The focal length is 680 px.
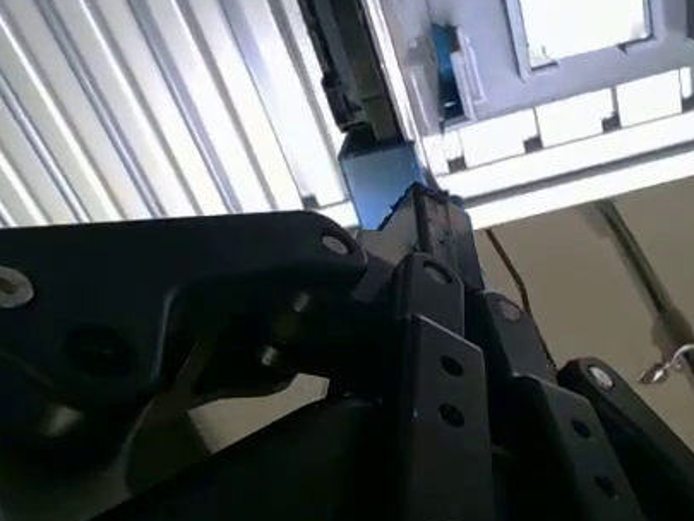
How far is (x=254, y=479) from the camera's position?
74mm

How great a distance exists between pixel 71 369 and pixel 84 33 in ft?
0.970

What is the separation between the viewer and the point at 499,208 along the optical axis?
1.174 feet

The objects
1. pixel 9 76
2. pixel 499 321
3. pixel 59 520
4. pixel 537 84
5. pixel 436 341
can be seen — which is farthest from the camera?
pixel 9 76

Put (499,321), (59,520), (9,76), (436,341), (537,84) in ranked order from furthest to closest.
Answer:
(9,76) → (537,84) → (499,321) → (436,341) → (59,520)

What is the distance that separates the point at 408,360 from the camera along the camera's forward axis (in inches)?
3.59

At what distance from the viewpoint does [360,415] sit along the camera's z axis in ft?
0.291

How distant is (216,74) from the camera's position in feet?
1.092

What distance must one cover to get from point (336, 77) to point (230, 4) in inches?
6.64

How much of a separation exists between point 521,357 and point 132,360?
0.062 metres

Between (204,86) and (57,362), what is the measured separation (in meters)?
0.284

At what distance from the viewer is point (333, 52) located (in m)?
0.166

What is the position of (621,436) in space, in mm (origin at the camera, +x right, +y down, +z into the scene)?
(43, 28, 103)

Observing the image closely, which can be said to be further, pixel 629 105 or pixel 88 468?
pixel 629 105

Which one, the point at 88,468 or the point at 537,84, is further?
the point at 537,84

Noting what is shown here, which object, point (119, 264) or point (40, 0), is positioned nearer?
point (119, 264)

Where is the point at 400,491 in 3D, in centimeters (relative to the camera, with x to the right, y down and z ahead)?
(0.6, 2.4, 7.0)

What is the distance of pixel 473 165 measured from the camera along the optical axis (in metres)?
0.349

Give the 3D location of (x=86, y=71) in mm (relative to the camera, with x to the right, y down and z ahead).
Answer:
(-125, -91, 338)

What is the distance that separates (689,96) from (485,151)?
10.3 centimetres

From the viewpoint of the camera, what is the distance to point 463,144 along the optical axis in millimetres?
342

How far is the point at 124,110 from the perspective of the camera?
348 millimetres
